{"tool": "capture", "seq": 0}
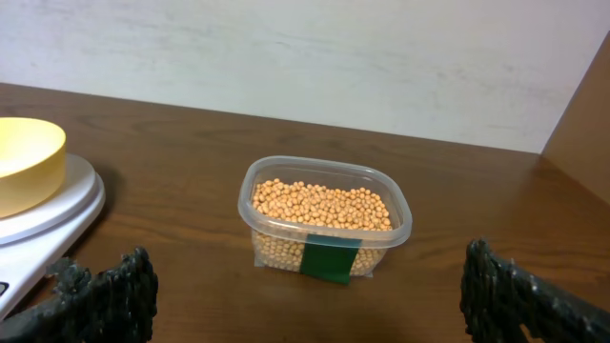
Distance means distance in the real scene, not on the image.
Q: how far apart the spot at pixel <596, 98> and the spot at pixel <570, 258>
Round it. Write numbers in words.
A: Thirty-six centimetres.
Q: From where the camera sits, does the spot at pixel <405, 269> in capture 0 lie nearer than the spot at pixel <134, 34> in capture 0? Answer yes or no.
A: Yes.
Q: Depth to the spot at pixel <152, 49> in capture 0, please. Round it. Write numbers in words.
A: Fifty-four centimetres.
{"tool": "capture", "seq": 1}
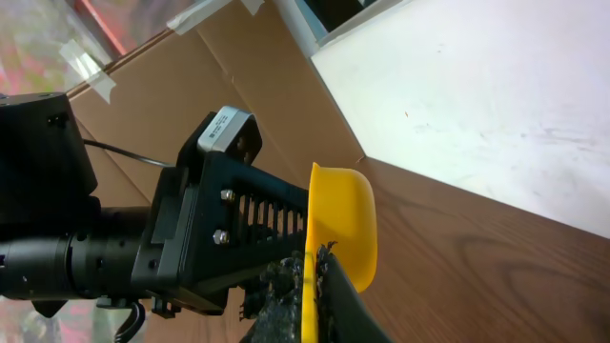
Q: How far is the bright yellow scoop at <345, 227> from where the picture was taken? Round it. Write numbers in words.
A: Twelve centimetres.
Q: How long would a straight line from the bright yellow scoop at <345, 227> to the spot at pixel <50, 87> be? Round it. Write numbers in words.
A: Ninety-four centimetres.
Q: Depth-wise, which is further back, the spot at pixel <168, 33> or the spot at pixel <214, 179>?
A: The spot at pixel <168, 33>.
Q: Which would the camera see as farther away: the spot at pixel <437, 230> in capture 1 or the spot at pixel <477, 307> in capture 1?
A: The spot at pixel <437, 230> in capture 1.
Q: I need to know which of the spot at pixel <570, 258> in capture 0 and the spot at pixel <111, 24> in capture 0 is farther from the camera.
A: The spot at pixel <111, 24> in capture 0.
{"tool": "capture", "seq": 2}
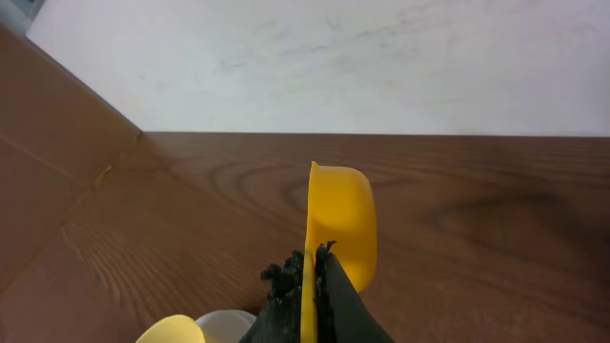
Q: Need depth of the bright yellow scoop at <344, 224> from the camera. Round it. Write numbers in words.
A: Twelve centimetres.
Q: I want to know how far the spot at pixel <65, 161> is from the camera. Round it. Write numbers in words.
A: Eighty-two centimetres.
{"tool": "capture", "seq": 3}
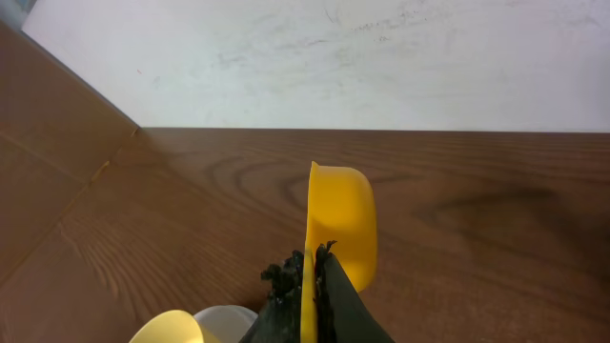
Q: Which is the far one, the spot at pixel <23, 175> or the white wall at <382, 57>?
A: The spot at pixel <23, 175>.
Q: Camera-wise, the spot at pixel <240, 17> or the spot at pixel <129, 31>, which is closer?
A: The spot at pixel <240, 17>.
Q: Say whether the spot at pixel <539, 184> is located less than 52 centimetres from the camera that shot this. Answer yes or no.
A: Yes.
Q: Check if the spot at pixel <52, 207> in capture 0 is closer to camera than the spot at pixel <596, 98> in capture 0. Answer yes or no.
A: Yes.
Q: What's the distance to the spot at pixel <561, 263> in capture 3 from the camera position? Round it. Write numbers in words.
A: Twenty-two centimetres.
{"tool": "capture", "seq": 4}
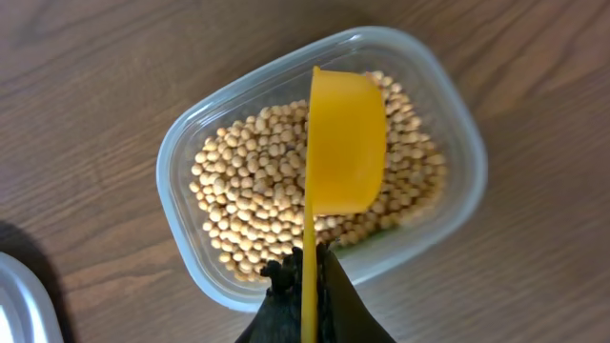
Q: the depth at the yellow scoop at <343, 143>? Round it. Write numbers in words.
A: Eleven centimetres.
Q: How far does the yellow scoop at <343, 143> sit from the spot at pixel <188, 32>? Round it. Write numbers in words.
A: Twenty-one centimetres.
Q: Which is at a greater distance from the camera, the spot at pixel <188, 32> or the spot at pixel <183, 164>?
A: The spot at pixel <188, 32>.
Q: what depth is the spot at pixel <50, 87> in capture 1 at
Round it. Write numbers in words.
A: Seventy-seven centimetres.
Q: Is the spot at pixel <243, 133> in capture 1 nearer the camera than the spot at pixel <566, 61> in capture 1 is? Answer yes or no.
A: Yes.
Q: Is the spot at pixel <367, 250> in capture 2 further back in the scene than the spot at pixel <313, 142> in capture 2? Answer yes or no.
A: No.
